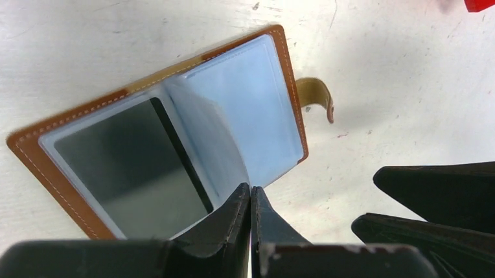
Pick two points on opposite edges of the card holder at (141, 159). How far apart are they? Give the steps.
Physical span ≈ 19.4 cm
Opposite edges: (56, 200), (326, 86)
Apparent span = sqrt((326 - 56)^2 + (200 - 86)^2) = 293 px
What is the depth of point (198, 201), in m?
0.20
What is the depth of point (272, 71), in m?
0.19
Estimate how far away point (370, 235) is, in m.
0.14
